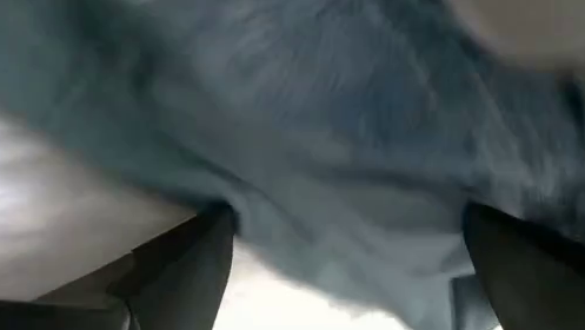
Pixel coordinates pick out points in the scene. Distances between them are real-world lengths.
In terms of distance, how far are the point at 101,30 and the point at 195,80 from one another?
0.086 feet

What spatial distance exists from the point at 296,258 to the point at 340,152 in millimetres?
37

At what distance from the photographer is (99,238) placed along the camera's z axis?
0.326 ft

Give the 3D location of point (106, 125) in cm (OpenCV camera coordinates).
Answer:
(-4.9, -1.0, 10.2)

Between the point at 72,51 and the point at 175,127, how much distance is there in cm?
3.1

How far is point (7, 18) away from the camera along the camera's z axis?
0.290ft

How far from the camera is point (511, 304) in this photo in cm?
8.3

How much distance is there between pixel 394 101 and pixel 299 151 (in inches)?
1.29

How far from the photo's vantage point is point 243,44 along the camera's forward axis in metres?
0.104

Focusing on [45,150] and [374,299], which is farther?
[374,299]

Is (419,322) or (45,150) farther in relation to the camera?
(419,322)

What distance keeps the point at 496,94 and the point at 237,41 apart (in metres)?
0.084

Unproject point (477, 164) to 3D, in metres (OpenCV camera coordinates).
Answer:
(0.060, 0.000, 0.120)

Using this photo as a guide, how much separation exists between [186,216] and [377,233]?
0.058 meters

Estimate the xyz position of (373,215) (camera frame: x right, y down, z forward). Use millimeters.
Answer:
(26, 16, 119)

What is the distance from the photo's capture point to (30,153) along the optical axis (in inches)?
3.67

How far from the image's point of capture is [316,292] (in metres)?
0.130

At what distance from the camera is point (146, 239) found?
10.5cm

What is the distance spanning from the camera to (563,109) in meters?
0.124

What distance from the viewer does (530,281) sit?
0.249 feet
